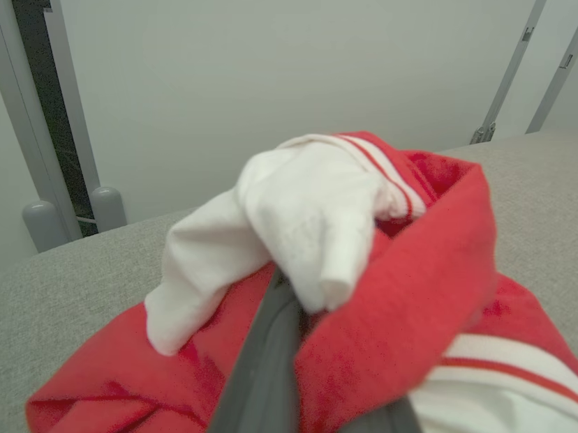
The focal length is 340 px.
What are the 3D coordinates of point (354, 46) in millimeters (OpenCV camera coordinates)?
(113, -298, 585)

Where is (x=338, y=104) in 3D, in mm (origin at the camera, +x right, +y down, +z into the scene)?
(93, -215, 645)

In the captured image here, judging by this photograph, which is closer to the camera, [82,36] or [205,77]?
[82,36]

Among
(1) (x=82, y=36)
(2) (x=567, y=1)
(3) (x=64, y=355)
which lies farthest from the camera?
(2) (x=567, y=1)

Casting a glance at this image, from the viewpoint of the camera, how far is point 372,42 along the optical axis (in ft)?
1.978

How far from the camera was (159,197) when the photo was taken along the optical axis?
560mm

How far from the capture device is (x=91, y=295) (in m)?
0.218

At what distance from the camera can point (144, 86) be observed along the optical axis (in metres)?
0.452

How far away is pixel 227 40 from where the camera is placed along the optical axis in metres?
0.470

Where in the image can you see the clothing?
(419, 284)

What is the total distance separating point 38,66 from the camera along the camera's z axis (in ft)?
1.261

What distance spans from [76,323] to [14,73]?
0.327m

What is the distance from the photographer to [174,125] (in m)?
0.504

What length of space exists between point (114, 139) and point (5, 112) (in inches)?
4.53

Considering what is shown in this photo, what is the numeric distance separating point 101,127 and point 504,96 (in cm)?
106.2

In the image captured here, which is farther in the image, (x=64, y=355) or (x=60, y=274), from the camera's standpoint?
(x=60, y=274)

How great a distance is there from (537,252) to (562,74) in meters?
0.885

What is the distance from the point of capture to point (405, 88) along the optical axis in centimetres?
72.4
